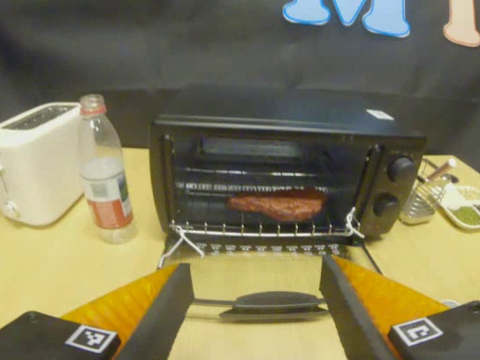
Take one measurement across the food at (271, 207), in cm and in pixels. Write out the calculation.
True span ≈ 12.7 cm
Edges: (237, 210), (324, 203)
Apparent span = √((324 - 237)² + (210 - 203)²) = 87 px
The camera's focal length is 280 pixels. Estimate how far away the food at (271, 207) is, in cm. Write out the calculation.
Distance from the camera = focal length · true span / apparent span = 280 · 12.7 / 87 = 40.9 cm
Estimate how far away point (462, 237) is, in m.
0.390
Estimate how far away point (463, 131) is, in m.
0.753
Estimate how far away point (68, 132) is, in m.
0.423
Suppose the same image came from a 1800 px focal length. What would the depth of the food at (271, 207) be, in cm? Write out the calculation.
Distance from the camera = focal length · true span / apparent span = 1800 · 12.7 / 87 = 262.8 cm
